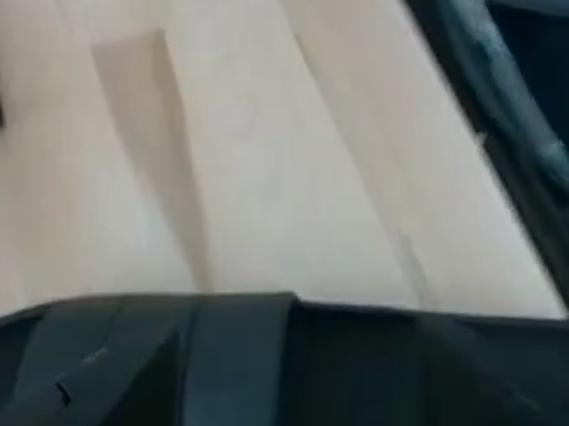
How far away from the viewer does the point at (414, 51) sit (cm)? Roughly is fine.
25 cm
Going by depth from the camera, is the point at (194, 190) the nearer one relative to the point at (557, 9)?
yes
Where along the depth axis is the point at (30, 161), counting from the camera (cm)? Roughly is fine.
21 cm
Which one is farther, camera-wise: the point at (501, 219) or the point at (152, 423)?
the point at (501, 219)
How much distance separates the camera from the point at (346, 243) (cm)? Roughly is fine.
21 cm
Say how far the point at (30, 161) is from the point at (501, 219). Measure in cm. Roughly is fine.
18 cm
